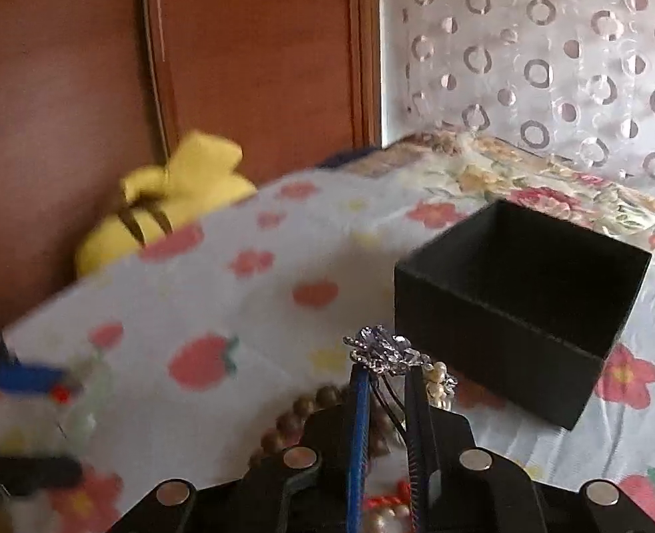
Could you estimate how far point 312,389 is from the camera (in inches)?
9.24

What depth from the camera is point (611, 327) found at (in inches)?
8.67

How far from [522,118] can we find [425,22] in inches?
29.09

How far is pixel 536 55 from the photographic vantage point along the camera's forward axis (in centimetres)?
160.2

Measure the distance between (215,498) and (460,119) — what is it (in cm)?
226.6

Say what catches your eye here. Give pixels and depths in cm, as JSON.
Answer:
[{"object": "open black box", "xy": [522, 300], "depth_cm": 26.9}, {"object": "wooden headboard", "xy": [121, 26], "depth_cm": 68.2}]

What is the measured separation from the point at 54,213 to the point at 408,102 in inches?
77.69

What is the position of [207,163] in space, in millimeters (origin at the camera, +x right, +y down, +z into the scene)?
(-217, -182, 699)

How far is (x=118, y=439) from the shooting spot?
0.692 feet

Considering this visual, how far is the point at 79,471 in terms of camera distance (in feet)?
0.443

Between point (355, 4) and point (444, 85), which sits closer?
point (355, 4)

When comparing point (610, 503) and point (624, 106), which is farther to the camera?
point (624, 106)

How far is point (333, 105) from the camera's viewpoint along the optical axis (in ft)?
4.087

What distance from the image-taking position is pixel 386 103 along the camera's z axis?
2.284m

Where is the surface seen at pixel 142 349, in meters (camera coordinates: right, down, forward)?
(-0.138, 0.059, 0.277)

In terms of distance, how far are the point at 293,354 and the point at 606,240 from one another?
22.6 cm

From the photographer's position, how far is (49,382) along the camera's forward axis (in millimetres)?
186

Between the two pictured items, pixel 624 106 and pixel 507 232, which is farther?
pixel 624 106
